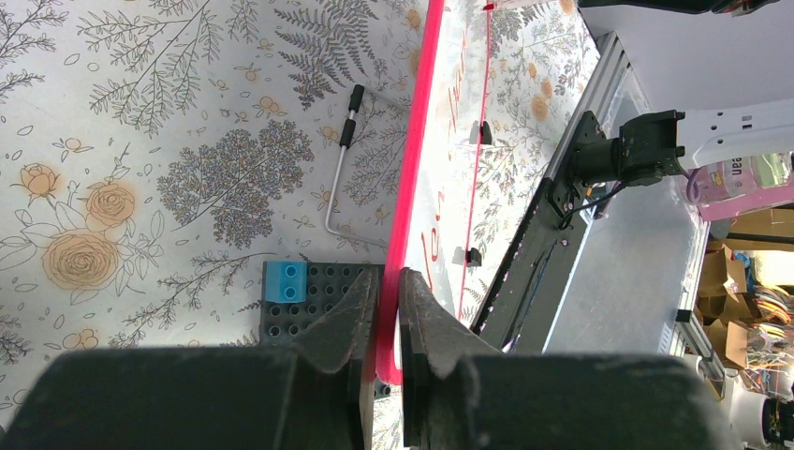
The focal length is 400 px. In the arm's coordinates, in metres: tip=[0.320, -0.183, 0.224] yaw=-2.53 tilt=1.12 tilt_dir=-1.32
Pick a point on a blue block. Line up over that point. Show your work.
Blue block: pixel (285, 272)
Spot straight below the gripper: (238, 279)
Error right in the image ≈ 0.028 m
Error up in the image ≈ 0.006 m
Image right, in the arm's axes = (cos(yaw), sin(yaw)) = (cos(-2.53), sin(-2.53)) = (-0.819, -0.574)
Image up, in the arm's axes = (-sin(yaw), cos(yaw)) = (0.574, -0.819)
Move = error right × image right + error up × image up = 0.028 × (-0.819, -0.574) + 0.006 × (0.574, -0.819) = (-0.019, -0.021) m
Target = tip + move = (0.320, -0.183) + (-0.019, -0.021) = (0.301, -0.204) m
Length of the move = √((-0.019)² + (-0.021)²) = 0.028 m
Lined up to begin with (within 0.02 m)? 0.028 ≥ 0.02, so no
